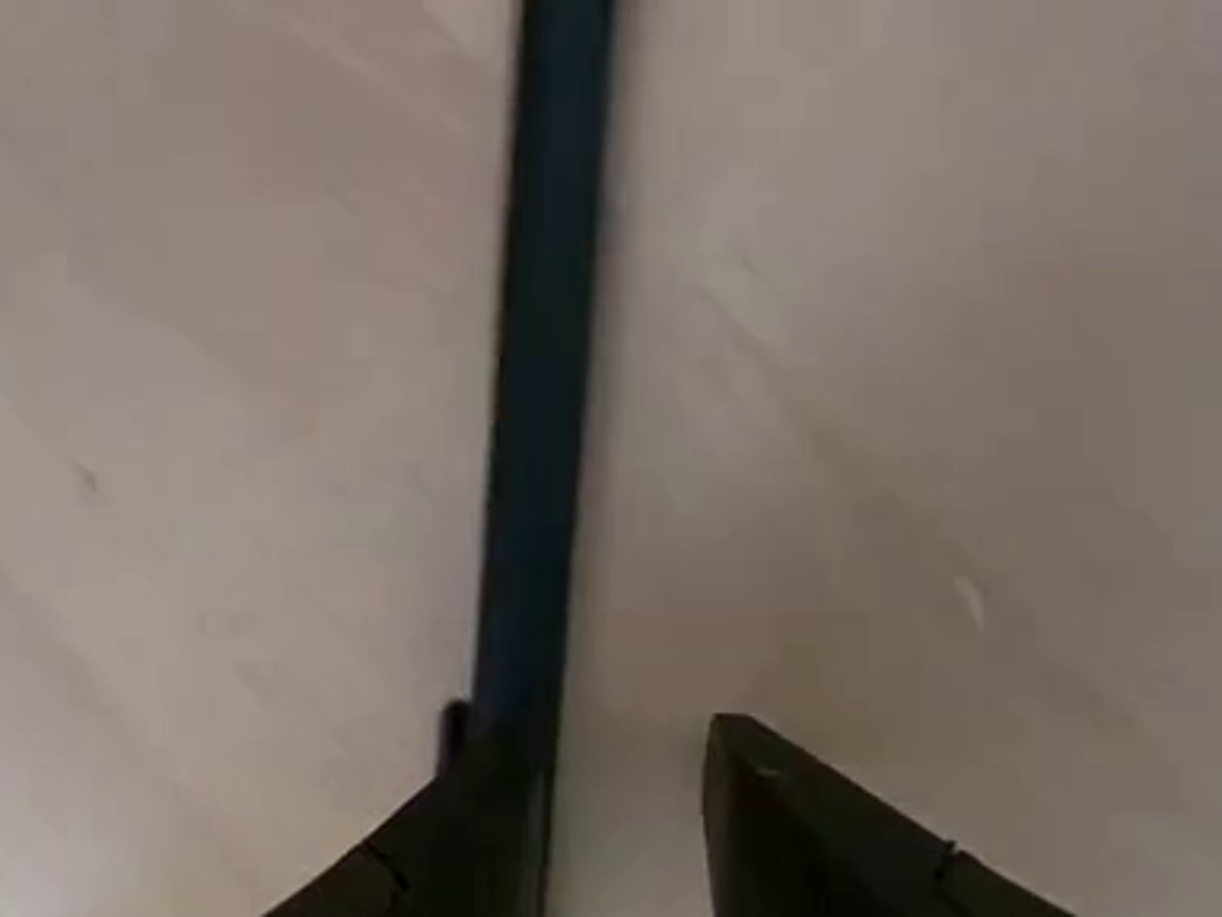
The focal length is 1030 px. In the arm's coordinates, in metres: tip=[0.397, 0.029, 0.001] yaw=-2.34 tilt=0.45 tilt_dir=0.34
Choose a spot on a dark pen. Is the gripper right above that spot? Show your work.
Dark pen: pixel (533, 415)
Where the gripper would land: (629, 763)
Error right in the picture ≈ -0.009 m
Error up in the picture ≈ 0.038 m
Picture right, in the arm's axes = (cos(yaw), sin(yaw)) = (cos(-2.34), sin(-2.34)) = (-0.696, -0.718)
Picture up, in the arm's axes = (-sin(yaw), cos(yaw)) = (0.718, -0.696)
Move = error right * picture right + error up * picture up = -0.009 * (-0.696, -0.718) + 0.038 * (0.718, -0.696) = (0.034, -0.020) m
New position = tip + move = (0.397, 0.029) + (0.034, -0.020) = (0.431, 0.009) m
Distance to move = sqrt(0.034^2 + (-0.020)^2) = 0.039 m
Lined up (within 0.02 m)? 0.039 >= 0.02, so no
